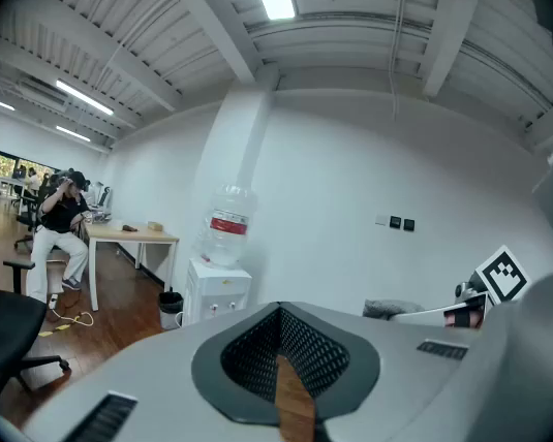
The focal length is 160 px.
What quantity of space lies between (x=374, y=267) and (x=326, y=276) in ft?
1.290

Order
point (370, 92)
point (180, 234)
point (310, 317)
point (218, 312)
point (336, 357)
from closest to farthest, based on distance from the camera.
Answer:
point (336, 357) < point (310, 317) < point (218, 312) < point (370, 92) < point (180, 234)

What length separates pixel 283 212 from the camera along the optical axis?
4.434ft

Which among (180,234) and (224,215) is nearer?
(224,215)

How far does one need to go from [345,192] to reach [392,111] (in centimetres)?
103.0

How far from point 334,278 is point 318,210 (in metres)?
0.572

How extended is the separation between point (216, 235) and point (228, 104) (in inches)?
60.21

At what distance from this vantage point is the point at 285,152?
1422mm

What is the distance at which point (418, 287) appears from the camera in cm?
91.5

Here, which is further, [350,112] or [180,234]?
[180,234]

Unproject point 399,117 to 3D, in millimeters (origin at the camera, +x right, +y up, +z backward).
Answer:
(1181, 1024, -1103)

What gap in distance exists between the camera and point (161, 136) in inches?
88.57

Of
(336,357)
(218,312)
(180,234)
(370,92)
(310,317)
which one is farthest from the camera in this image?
(180,234)

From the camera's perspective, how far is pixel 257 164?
1.496 meters

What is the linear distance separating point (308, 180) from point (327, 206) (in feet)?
0.925

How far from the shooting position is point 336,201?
122.4cm

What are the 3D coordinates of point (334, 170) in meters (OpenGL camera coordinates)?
(0.496, 0.435, -1.259)

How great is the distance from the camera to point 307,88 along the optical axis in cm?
140.4

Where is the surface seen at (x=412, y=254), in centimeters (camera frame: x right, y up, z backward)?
(107.5, -26.3, -97.0)

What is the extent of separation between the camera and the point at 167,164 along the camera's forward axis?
2016mm

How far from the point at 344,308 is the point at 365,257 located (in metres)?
0.444

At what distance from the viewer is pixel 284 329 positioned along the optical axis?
0.091m

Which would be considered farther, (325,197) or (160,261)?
(160,261)
